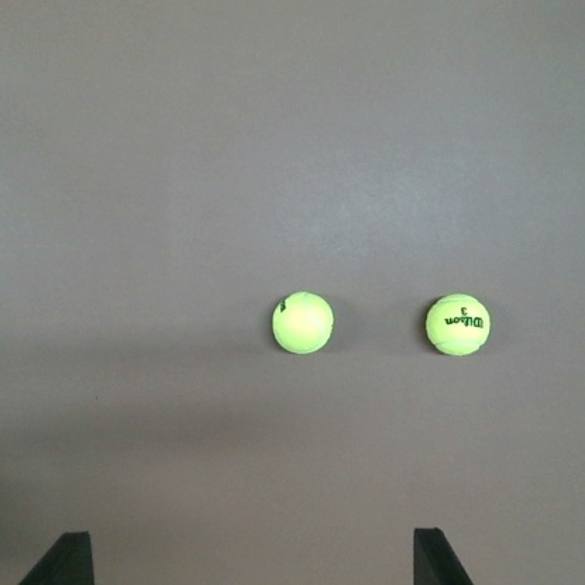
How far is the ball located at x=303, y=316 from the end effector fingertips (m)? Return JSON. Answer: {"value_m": 0.421}
